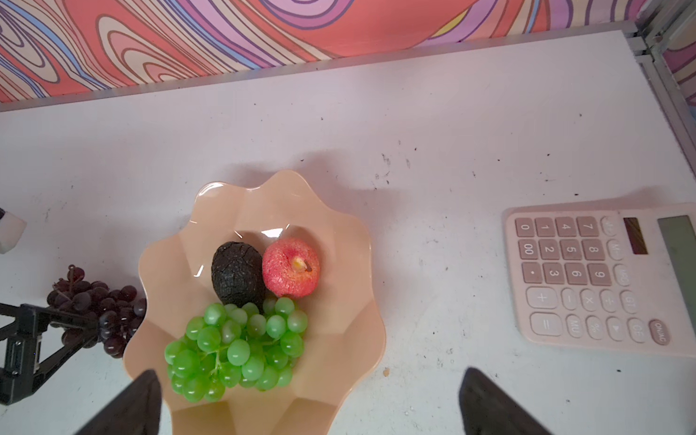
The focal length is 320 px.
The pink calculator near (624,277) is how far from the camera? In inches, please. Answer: 13.0 inches
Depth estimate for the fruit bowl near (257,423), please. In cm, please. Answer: 28.6 centimetres
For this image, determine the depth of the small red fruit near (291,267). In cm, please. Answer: 31.6 centimetres
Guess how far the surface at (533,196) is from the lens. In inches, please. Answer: 15.3 inches
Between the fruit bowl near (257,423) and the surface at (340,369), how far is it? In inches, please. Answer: 3.5 inches
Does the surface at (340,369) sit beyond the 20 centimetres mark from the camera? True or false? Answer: True
